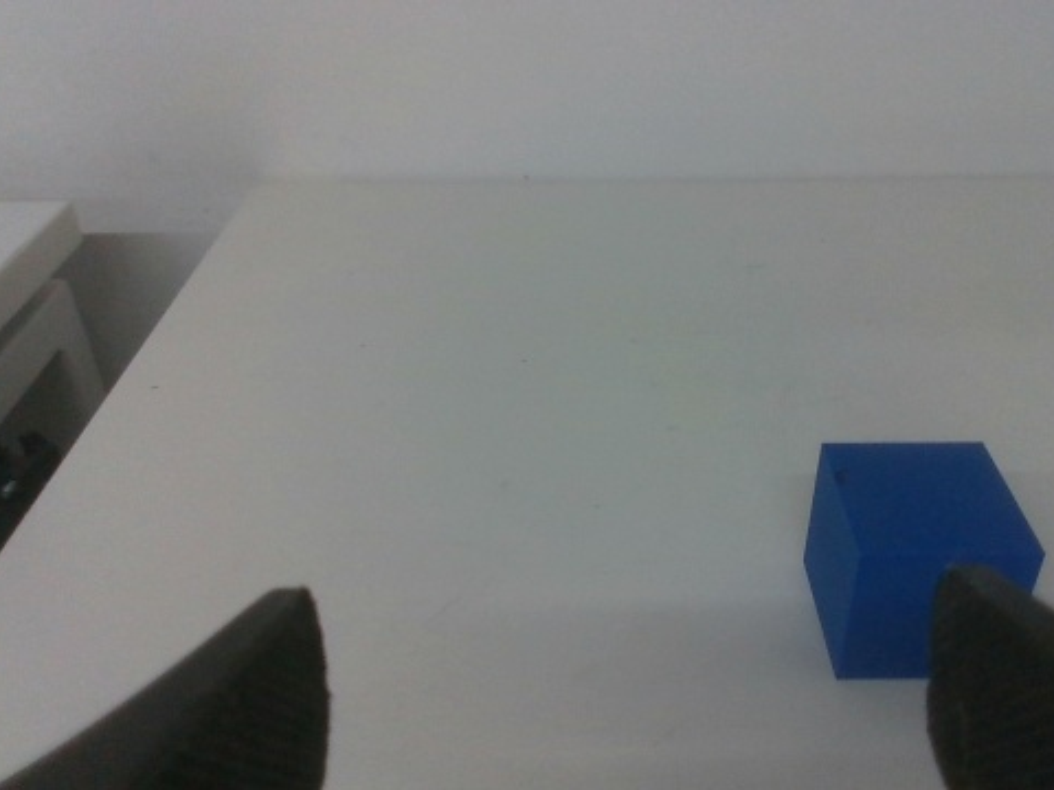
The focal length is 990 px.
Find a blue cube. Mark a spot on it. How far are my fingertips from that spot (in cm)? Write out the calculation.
Where the fingertips would meet: at (636, 654), depth ~ 11.9 cm
Blue cube: at (918, 514), depth ~ 27.9 cm
Forward = object depth - fingertip depth = 27.9 - 11.9 = 16.0 cm
Right of the fingertips ~ 8.4 cm
Down from the fingertips ~ 0.2 cm
Distance = sqrt(forward**2 + right**2 + down**2) = sqrt(16.0**2 + 8.4**2 + 0.2**2) = 18.1 cm
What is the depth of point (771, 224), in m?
0.568
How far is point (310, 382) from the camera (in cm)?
43.1
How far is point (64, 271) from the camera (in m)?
0.649
